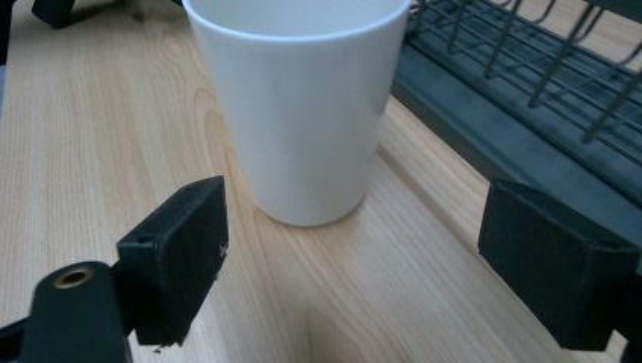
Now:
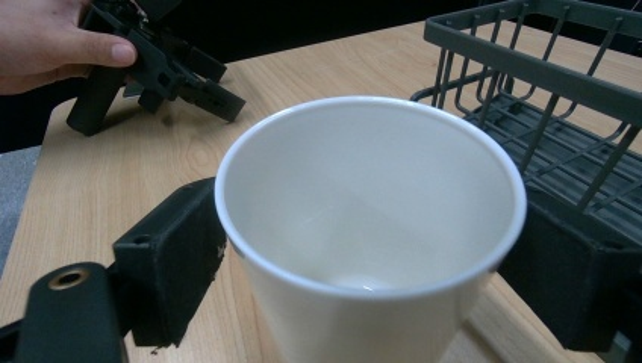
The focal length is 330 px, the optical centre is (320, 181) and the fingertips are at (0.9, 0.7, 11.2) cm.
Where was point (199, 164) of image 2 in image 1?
[173, 54]
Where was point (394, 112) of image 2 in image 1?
out of view
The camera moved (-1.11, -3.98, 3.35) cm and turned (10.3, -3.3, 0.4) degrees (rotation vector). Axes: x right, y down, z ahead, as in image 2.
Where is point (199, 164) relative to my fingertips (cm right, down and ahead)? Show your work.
Same point in image 1: (173, 54)
Lens distortion: small
Corrected for the turn = (173, 54) rotated by (-10.3, 3.3, -0.4) degrees = (201, 121)
Disparity in y = 121 - 164 = -43 px
Pixels from centre = 121 - 181 = -60 px
Depth = (focal length × move down - pixels from centre × move ahead) / disparity = (330 × (-3.98) - (-60) × 3.35) / (-43) = (-1313.4 - (-201)) / (-43) = -1112.4 / (-43) = 25.9 cm
Right of the camera = (x - centre x) × depth / focal length = (199 - 320) × 25.9 / 330 = -9.5 cm
Down from the camera = (y - centre y) × depth / focal length = (164 - 181) × 25.9 / 330 = -1.3 cm
Offset = (right, down, depth) - fingertips = (-9.5, -1.3, 25.9) - (0.9, 0.7, 11.2) = (-10.4, -2.0, 14.7) cm
Between the fingers? no
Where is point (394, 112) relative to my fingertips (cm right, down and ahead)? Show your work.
Same point in image 1: out of view, so can't triangulate
Depth ≈ 9.8 cm
Right of the camera = (x - centre x) × depth / focal length = (394 - 320) × 9.8 / 330 = 2.2 cm
Down from the camera = (y - centre y) × depth / focal length = (112 - 181) × 9.8 / 330 = -2.0 cm
Offset = (right, down, depth) - fingertips = (2.2, -2.0, 9.8) - (0.9, 0.7, 11.2) = (1.3, -2.7, -1.4) cm
Between the fingers? no
